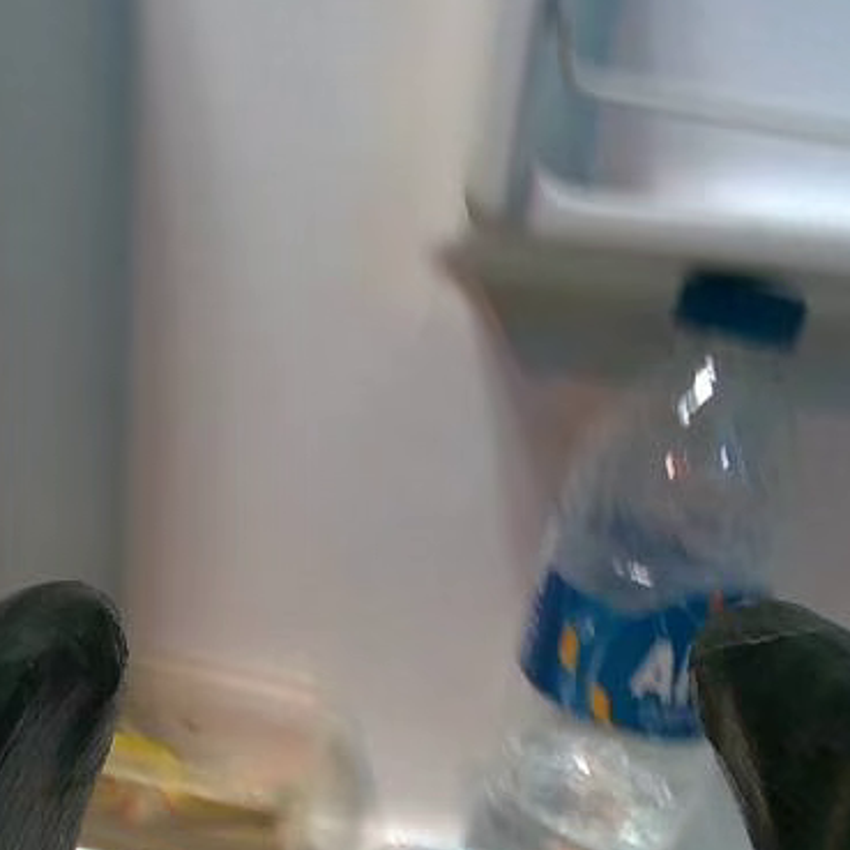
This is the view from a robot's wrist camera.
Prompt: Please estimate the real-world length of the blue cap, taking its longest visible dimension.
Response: 2.7 centimeters.

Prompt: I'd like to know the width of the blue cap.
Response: 1.3 centimeters.

